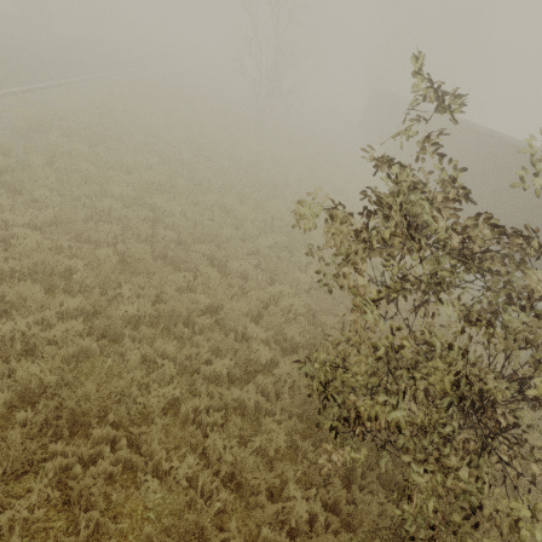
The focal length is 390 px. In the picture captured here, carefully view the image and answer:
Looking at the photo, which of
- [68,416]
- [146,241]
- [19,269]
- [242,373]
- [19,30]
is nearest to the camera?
[68,416]

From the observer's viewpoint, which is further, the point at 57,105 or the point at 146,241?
the point at 57,105

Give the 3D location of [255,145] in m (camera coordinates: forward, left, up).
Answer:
(21.88, 0.84, 7.31)

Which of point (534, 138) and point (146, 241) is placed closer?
point (534, 138)

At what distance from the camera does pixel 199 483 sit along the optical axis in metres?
5.34

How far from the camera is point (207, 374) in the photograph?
279 inches

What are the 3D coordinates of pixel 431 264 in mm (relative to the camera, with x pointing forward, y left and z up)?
(4490, -1902, 93)

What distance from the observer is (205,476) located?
17.8ft

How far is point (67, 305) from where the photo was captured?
7215 millimetres

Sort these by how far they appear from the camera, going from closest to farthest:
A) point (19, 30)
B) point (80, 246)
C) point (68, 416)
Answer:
point (68, 416)
point (80, 246)
point (19, 30)

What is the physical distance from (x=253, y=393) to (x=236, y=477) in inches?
55.4

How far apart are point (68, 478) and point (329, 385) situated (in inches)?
136

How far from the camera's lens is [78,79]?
68.3 feet

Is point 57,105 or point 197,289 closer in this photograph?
point 197,289

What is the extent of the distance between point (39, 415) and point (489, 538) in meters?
5.57

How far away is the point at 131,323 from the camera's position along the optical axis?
7.78 meters

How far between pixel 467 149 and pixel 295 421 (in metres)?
16.3

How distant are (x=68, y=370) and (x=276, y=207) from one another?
9925 millimetres

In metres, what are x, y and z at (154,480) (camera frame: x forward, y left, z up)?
(5.19, 1.43, -2.58)

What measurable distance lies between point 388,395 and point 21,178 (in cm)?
1011
